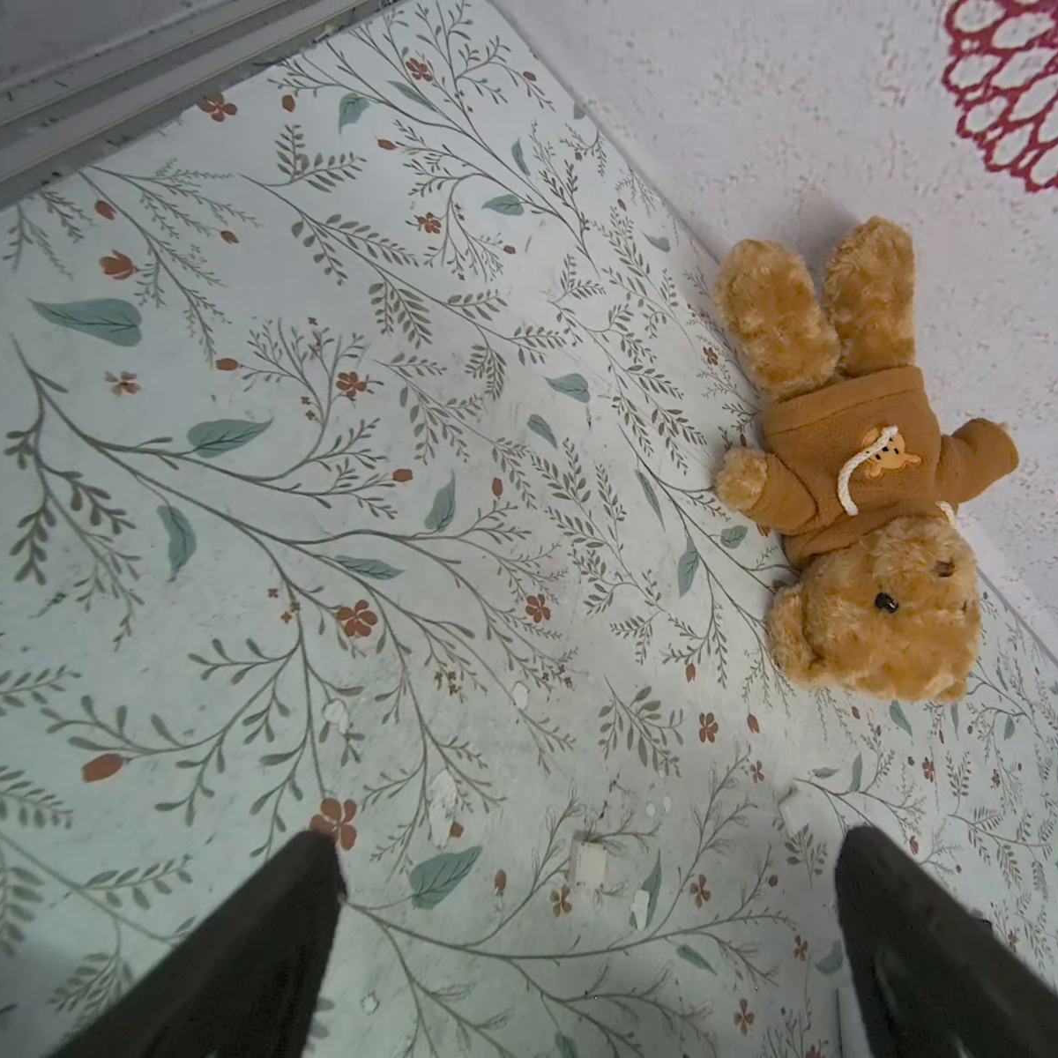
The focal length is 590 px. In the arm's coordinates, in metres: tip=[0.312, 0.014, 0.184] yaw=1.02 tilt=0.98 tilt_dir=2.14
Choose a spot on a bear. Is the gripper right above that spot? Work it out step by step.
Bear: pixel (860, 474)
Where the gripper would land: (352, 809)
Gap right in the picture ~ 0.287 m
Gap up in the picture ~ 0.192 m
Picture right, in the arm's axes = (cos(yaw), sin(yaw)) = (cos(1.02), sin(1.02)) = (0.523, 0.852)
Picture up, in the arm's axes = (-sin(yaw), cos(yaw)) = (-0.852, 0.523)
Move = gap right * picture right + gap up * picture up = 0.287 * (0.523, 0.852) + 0.192 * (-0.852, 0.523) = (-0.013, 0.345) m
Target = tip + move = (0.312, 0.014) + (-0.013, 0.345) = (0.299, 0.359) m
Distance to move = sqrt((-0.013)**2 + 0.345**2) = 0.345 m
Lined up (within 0.02 m)? 0.345 >= 0.02, so no
